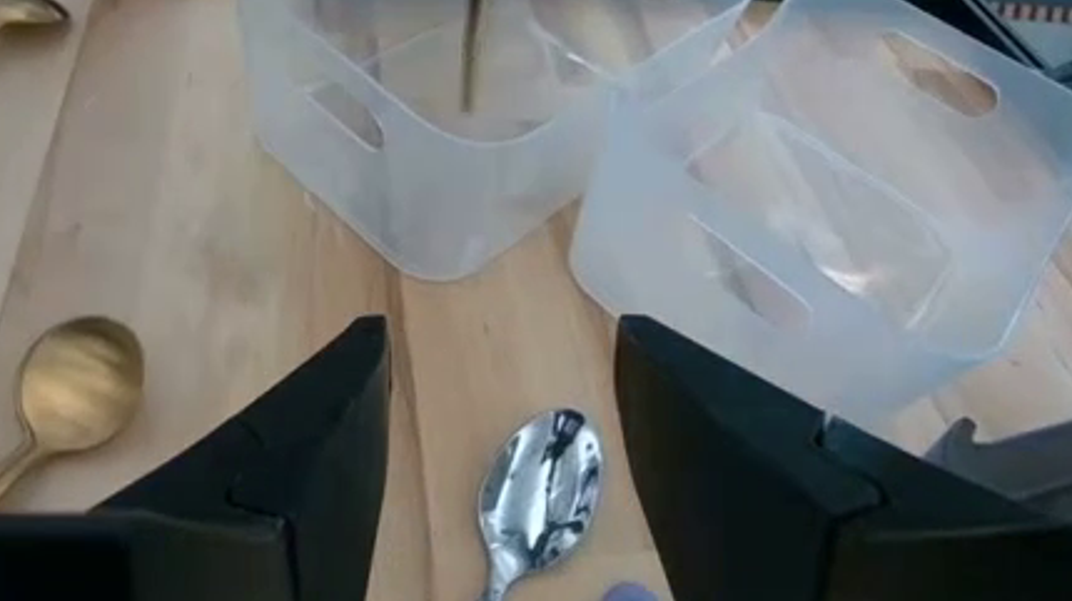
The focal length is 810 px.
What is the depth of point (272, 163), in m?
0.339
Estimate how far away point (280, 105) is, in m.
0.310
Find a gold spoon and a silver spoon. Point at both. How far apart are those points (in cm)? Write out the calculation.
Gold spoon: pixel (8, 6), depth: about 36.3 cm
Silver spoon: pixel (539, 485), depth: about 25.1 cm
Gap across the image: about 28.6 cm
Depth gap = 36.3 - 25.1 = 11.2 cm
Total distance = sqrt(gap across the image^2 + depth gap^2) = sqrt(28.6^2 + 11.2^2) = 30.7 cm
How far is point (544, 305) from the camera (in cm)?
31.3
